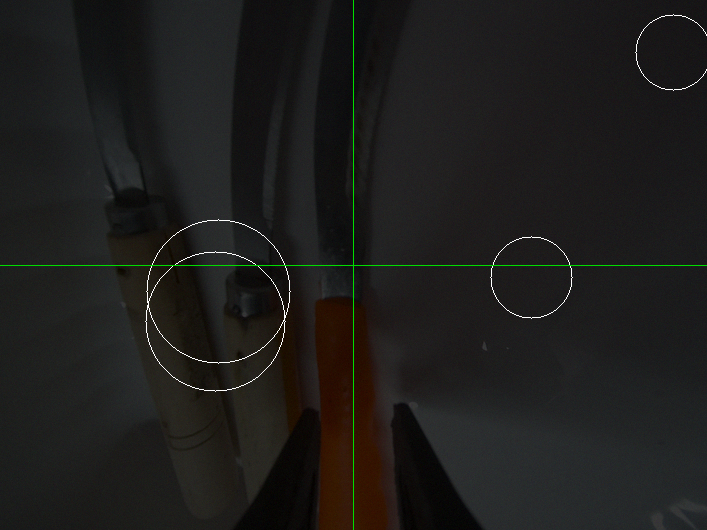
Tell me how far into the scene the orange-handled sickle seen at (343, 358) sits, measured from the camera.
8.9 cm

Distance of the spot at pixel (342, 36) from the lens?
6.3 cm

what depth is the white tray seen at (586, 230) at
6.7 cm

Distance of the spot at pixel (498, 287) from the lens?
7.9 cm

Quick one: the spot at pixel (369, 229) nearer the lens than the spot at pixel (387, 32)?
nope

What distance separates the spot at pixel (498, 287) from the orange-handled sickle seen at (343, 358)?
4.7 cm

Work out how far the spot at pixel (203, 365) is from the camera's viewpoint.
11.9 cm

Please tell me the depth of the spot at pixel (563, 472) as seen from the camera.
9.6 cm

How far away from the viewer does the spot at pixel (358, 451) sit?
9.7 cm

